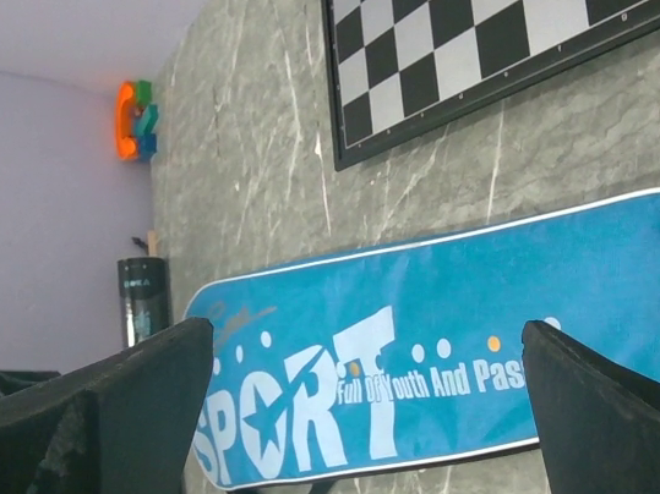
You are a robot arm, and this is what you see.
TCP advance needed to reach the chessboard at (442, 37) - 25.5 centimeters
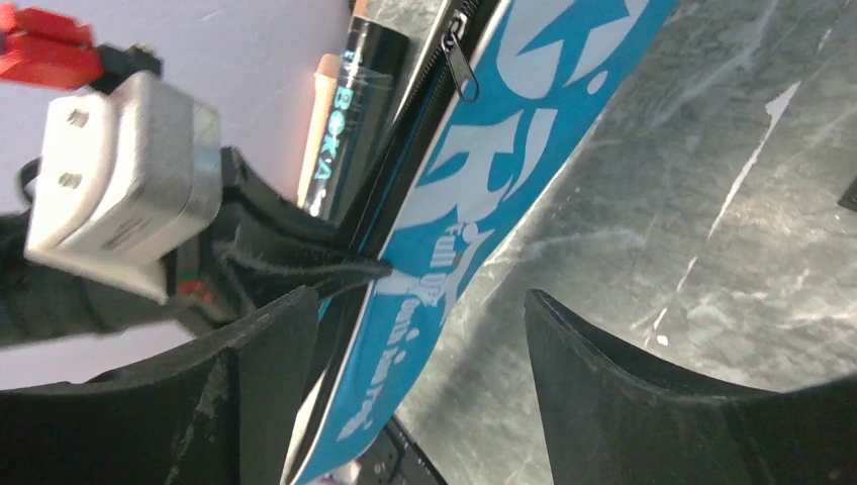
TCP advance needed to reach the bag at (501, 110) - 9.9 centimeters
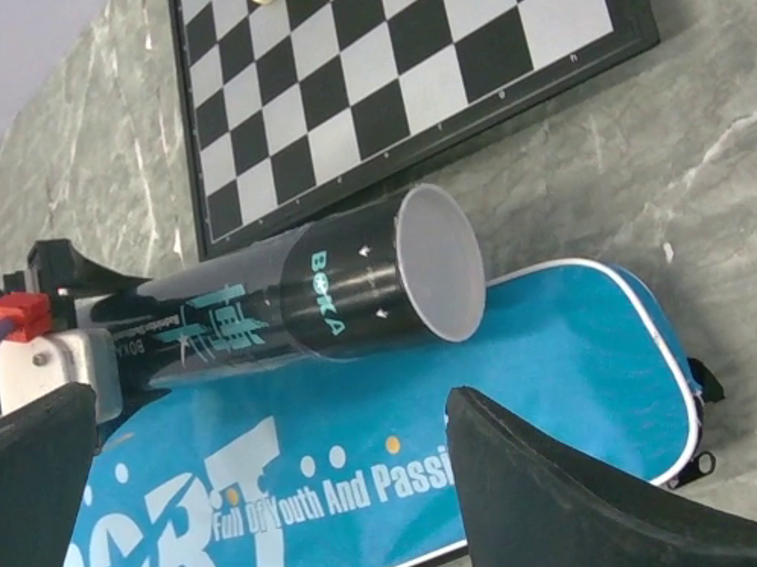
TCP advance needed to reach the chessboard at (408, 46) - 25.8 centimeters
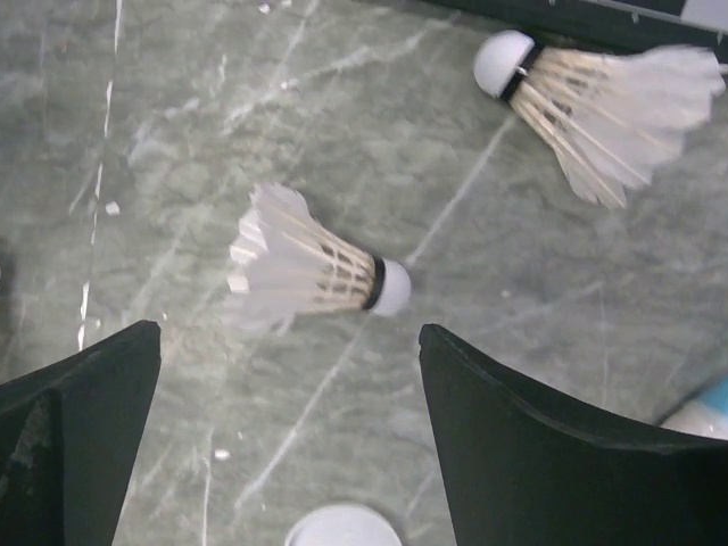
TCP advance needed to reach the mid-table shuttlecock at (613, 108) - 8.5 centimeters
